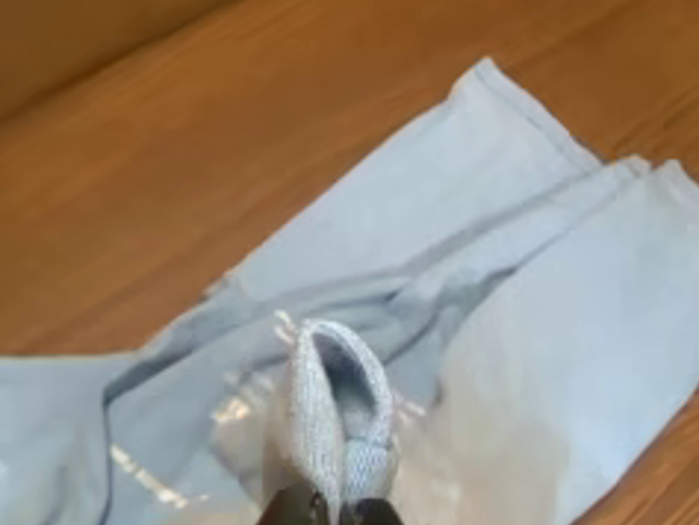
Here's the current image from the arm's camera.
Depth to the spot at pixel (x=7, y=334), please. A rough figure will do. Answer in a sentence.
The depth of the spot at pixel (x=7, y=334) is 60 cm.
camera to the spot at pixel (x=334, y=19) distance pls
A rough figure will do. Answer in a sentence.
Looking through the camera, the spot at pixel (x=334, y=19) is about 71 cm away.
Need depth of the spot at pixel (x=69, y=379) from the camera. A rough figure will do. Answer in a sentence.
Seen from the camera, the spot at pixel (x=69, y=379) lies at a depth of 59 cm.
how far away is the spot at pixel (x=688, y=355) from the camera in this shot
A rough figure will do. Answer in a sentence.
The depth of the spot at pixel (x=688, y=355) is 59 cm.
How far does the camera sit from the spot at pixel (x=609, y=175)? A rough figure will do. Answer in a sentence.
Along the camera's viewing axis, the spot at pixel (x=609, y=175) is 65 cm out.
